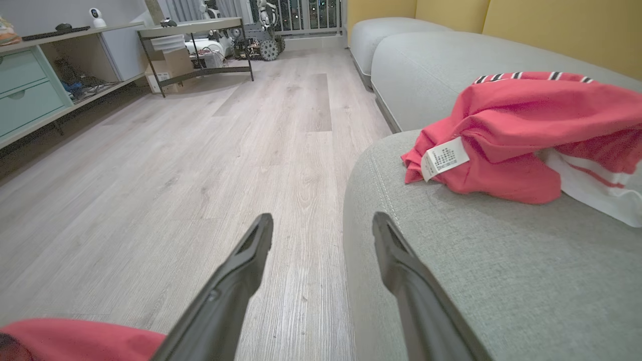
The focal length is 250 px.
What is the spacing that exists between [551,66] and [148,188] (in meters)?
1.40

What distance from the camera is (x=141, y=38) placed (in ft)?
5.73

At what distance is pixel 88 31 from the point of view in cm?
153.3

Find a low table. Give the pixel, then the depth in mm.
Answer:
[195, 30], 1774 mm

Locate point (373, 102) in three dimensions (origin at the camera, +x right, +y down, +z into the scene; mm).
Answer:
(337, -503, 1594)

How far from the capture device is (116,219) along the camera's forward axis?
848mm

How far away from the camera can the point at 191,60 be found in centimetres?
232.7

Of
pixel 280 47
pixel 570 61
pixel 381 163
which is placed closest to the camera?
pixel 381 163

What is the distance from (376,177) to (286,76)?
2.17 m

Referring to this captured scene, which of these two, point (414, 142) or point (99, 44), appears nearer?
point (414, 142)

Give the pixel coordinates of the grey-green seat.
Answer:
[476, 260]

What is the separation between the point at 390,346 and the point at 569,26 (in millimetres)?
1270

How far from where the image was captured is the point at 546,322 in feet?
0.57

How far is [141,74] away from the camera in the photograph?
1.97 metres

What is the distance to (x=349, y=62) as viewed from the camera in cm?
251.0

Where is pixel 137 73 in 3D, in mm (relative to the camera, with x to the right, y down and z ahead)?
(-1424, -836, 1918)

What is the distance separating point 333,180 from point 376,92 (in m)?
0.79

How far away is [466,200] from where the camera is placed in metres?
0.27

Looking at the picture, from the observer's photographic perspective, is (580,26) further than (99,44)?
No
